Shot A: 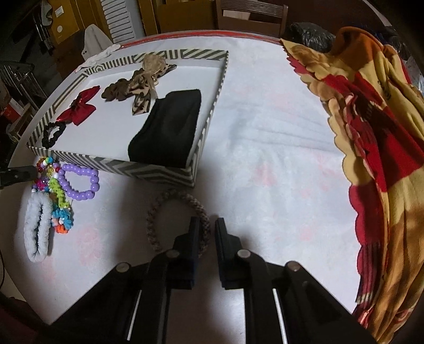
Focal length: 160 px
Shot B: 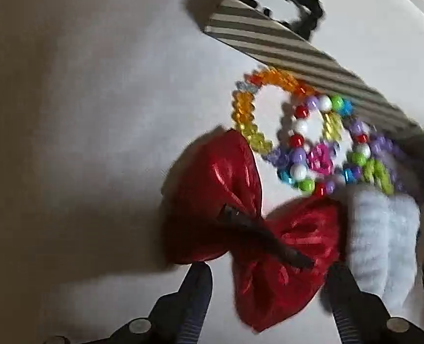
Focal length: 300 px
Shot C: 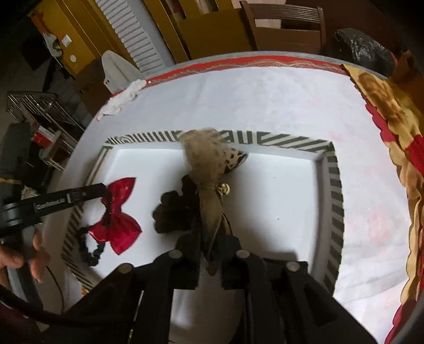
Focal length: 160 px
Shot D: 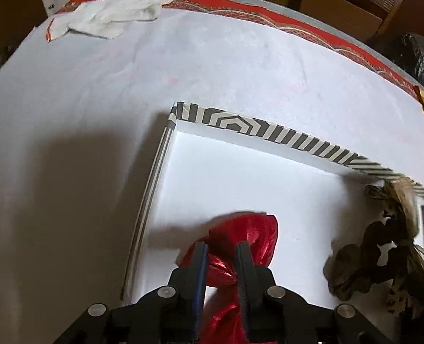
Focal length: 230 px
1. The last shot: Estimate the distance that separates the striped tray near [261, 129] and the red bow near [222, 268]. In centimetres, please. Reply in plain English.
Somewhere around 9.9 centimeters.
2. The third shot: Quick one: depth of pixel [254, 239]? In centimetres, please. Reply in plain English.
I'd estimate 14.1 centimeters.
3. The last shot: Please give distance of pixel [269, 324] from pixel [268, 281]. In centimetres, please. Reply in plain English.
I get 2.2 centimeters.
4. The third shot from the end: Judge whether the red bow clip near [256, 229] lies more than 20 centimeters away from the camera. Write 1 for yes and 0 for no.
0
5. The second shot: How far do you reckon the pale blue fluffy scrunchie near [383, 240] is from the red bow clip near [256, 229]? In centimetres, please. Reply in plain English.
roughly 7.5 centimeters
